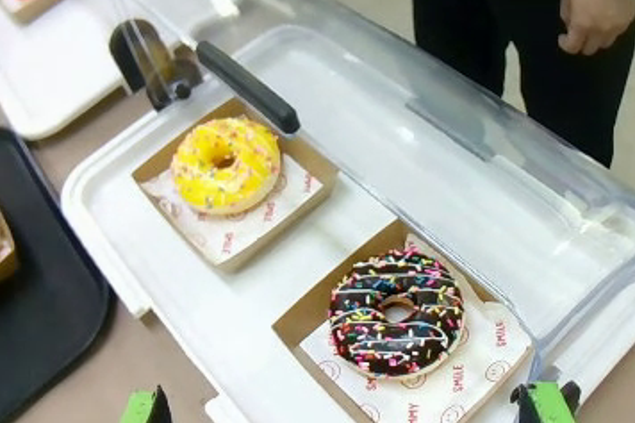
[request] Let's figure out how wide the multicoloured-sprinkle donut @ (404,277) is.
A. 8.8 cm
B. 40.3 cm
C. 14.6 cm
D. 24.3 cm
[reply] A.
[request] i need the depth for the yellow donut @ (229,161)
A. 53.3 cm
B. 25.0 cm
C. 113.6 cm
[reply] A.
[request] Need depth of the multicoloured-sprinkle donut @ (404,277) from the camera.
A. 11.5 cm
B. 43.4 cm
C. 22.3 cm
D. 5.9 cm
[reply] B.
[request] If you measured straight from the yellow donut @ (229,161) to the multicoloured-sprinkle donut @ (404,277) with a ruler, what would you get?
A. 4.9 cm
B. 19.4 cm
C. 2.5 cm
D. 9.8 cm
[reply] B.
